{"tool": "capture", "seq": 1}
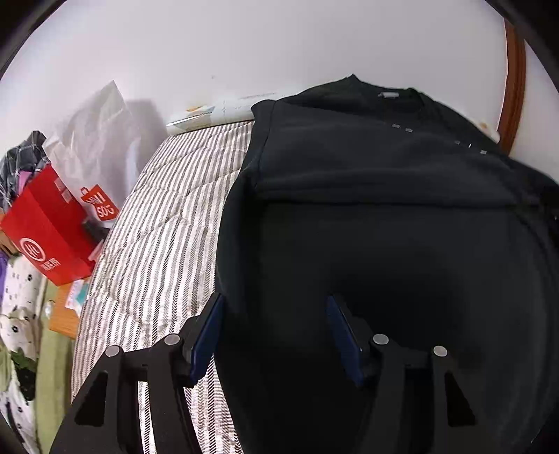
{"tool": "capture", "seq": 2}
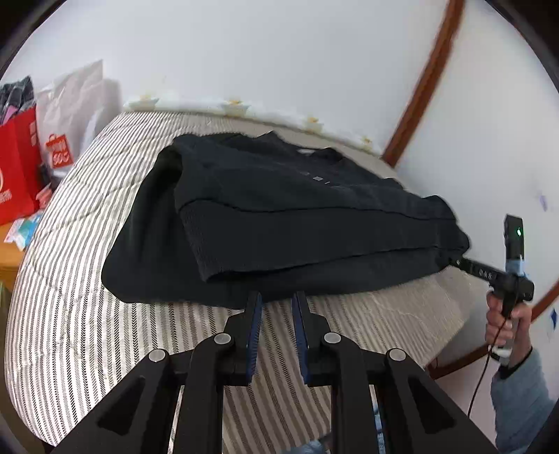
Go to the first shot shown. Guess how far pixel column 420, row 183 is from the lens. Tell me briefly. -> Estimated at 18.1 centimeters.
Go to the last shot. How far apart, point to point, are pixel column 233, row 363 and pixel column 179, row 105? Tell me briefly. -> Around 57.0 centimeters.
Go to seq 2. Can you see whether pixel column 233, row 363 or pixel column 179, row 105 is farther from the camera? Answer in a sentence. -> Pixel column 179, row 105 is farther.
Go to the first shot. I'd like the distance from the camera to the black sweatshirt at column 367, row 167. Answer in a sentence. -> Its depth is about 20.0 centimeters.
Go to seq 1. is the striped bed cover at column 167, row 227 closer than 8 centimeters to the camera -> Nope
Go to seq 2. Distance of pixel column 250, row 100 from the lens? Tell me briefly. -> 51.1 centimeters or so.
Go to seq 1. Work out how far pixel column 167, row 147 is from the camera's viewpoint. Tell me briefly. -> Around 31.9 centimeters.
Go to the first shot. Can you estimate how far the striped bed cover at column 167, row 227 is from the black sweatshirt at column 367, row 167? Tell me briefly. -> roughly 20.8 centimeters
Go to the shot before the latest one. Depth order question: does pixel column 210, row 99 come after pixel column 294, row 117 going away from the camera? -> Yep
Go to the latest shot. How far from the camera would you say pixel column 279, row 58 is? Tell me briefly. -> About 43.6 centimeters from the camera.
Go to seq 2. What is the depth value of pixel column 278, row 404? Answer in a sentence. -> That's 11.5 centimeters.
